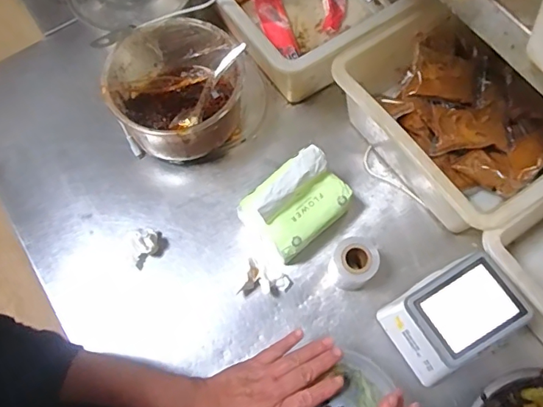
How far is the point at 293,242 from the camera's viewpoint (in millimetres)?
570

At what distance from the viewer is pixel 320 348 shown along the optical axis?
19.49 inches

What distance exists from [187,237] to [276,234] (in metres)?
0.135

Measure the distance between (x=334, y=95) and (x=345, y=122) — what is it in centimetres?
5.0

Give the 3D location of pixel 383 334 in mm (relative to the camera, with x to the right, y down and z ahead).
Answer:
(136, 160, 589)

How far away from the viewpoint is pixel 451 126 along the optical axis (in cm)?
62.6

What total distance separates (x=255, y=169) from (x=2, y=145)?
0.361m

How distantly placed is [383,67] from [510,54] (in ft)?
0.882

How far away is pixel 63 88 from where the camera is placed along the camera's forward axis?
73.1 centimetres

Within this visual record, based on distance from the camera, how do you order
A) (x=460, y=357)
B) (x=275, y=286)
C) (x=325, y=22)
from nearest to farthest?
(x=460, y=357) → (x=275, y=286) → (x=325, y=22)

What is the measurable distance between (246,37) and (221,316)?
1.157 feet

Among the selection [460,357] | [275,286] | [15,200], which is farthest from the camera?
[15,200]

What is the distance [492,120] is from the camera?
0.622 meters

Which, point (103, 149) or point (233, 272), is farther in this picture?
point (103, 149)

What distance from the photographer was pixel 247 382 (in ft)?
1.543

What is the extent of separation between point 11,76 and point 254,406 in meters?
0.624

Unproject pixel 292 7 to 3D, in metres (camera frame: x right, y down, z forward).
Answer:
(0.032, -0.306, 0.770)

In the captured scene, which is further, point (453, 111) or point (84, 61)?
point (84, 61)

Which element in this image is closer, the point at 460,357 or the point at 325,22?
the point at 460,357

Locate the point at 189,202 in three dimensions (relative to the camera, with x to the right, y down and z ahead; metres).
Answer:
(-0.110, -0.001, 0.656)

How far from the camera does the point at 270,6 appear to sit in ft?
2.485

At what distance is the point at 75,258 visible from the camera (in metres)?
0.632

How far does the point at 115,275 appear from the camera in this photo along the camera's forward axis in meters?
0.622
